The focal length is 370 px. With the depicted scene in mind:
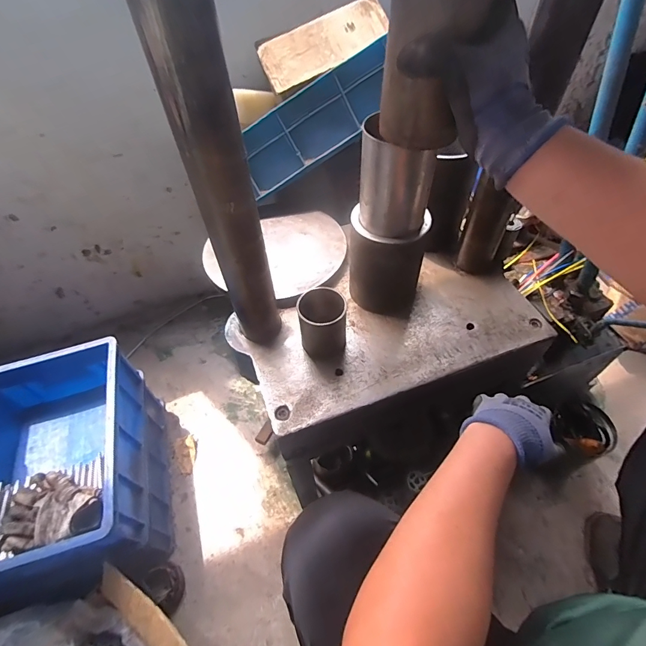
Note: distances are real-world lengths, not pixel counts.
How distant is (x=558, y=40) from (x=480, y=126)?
197 mm

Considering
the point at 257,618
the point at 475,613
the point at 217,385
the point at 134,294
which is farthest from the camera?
the point at 134,294

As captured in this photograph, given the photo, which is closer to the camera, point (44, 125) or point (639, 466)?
point (639, 466)

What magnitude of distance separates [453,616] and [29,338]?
125.6 cm

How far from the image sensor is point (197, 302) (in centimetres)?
124.8

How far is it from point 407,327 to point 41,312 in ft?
3.432

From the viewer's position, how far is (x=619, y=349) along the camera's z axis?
772 millimetres

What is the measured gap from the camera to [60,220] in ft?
3.097

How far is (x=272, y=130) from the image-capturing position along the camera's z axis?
0.683 metres

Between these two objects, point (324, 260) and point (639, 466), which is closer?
point (639, 466)

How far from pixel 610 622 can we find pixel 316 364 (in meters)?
0.414

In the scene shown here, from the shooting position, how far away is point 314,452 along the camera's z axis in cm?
87.4

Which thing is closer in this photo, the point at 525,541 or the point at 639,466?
the point at 639,466

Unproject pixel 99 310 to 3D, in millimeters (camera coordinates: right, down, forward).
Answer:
(-686, -40, 1138)

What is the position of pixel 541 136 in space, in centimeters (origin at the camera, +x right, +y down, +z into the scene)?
(18.3, -15.6, 31.0)

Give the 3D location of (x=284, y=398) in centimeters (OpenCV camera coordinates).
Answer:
(-5.5, 10.8, 52.7)

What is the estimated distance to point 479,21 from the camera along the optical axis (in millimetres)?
306

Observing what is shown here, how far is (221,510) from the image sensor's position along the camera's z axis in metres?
0.848

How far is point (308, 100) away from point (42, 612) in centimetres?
100.9

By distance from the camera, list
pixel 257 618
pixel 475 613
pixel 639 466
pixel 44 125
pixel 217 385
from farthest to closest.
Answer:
pixel 217 385, pixel 44 125, pixel 257 618, pixel 639 466, pixel 475 613

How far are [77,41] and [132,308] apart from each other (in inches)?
26.86

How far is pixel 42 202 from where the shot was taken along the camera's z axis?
35.62 inches

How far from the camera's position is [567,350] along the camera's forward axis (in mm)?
742
